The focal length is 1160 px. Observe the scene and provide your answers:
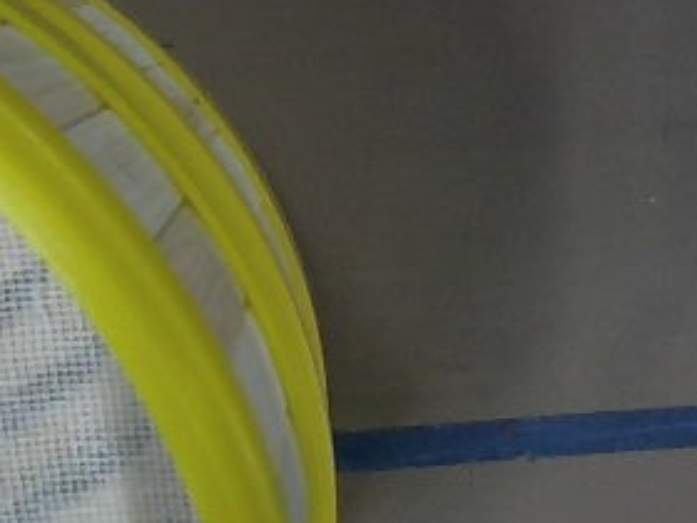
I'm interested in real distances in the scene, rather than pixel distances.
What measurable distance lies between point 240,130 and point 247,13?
0.080 feet

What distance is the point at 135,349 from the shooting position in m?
0.132

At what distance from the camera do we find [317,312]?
25.6 centimetres

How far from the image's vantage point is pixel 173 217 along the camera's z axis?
0.501 feet

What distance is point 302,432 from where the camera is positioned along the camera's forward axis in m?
0.187

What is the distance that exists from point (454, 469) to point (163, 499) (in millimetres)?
112

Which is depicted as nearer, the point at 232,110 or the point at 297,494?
the point at 297,494

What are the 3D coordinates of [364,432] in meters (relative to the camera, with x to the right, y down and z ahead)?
(0.004, 0.039, 0.263)

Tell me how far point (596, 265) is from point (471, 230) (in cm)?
2.9

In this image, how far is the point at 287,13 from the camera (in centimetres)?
24.2

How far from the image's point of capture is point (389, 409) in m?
0.263

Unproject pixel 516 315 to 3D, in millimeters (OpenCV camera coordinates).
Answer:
(37, 12, 259)

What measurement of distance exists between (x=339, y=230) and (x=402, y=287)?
0.019 meters

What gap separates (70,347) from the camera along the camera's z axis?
0.162 metres

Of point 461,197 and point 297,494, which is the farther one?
point 461,197

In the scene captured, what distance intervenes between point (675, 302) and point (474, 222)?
0.049 meters

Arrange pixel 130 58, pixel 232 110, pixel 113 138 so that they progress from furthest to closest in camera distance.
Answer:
1. pixel 232 110
2. pixel 130 58
3. pixel 113 138

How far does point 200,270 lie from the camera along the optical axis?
15.1cm

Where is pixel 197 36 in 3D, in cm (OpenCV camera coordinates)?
(-3.2, -4.7, 24.2)

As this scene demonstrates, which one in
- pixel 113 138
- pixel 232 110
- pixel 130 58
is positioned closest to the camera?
pixel 113 138

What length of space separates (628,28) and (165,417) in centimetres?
15.3

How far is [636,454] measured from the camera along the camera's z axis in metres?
0.268
